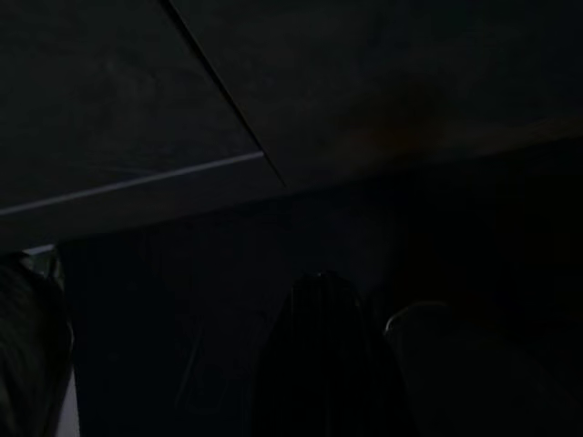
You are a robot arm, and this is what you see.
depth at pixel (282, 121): 255 mm.
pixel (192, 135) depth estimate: 251 mm.
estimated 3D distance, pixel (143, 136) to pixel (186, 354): 466 mm.
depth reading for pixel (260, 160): 337 mm.
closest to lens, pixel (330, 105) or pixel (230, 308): Pixel (330, 105).
